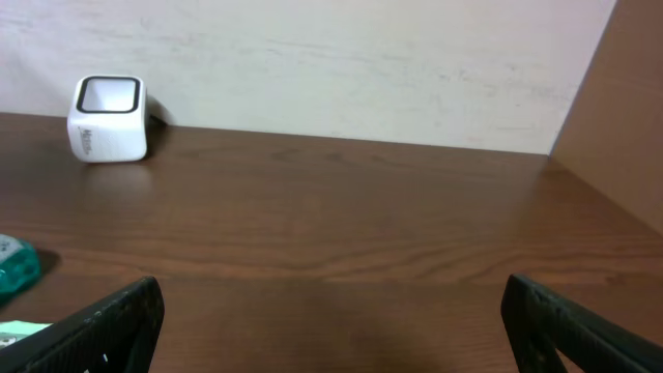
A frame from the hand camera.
Question: In the direction the fingers point, how far is the blue Listerine mouthwash bottle ahead of the jaws in centimeters?
Answer: 14.1

Question: To center the gripper on the blue Listerine mouthwash bottle, go left or right?
Answer: left

